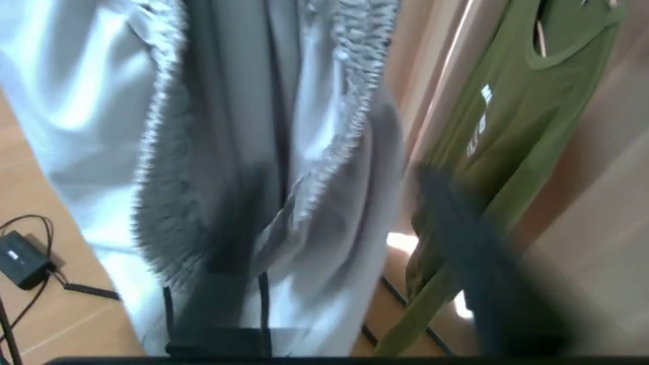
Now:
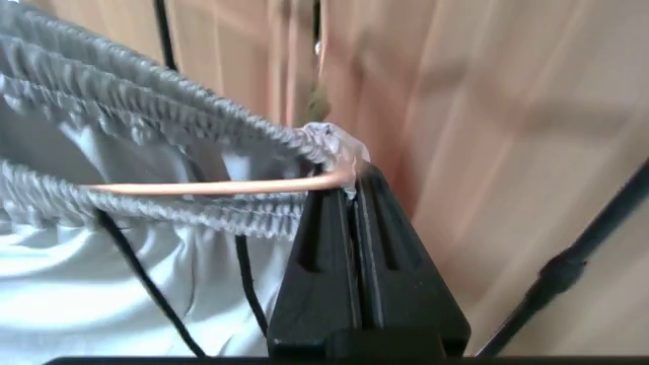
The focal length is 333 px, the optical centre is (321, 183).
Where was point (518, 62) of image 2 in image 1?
out of view
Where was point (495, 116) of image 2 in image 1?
out of view
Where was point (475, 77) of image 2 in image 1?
out of view
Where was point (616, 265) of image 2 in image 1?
out of view
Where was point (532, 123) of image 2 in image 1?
out of view
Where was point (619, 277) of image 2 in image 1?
out of view
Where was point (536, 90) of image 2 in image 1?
out of view
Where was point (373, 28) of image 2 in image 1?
out of view
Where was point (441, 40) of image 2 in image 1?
out of view
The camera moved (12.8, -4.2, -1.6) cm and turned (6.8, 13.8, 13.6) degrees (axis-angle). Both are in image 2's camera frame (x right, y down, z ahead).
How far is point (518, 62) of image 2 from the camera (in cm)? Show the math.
Match in image 1: out of view, so can't triangulate
Depth by eye: about 44.1 cm
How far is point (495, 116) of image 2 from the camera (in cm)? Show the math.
Match in image 1: out of view, so can't triangulate
Depth by eye: about 49.7 cm
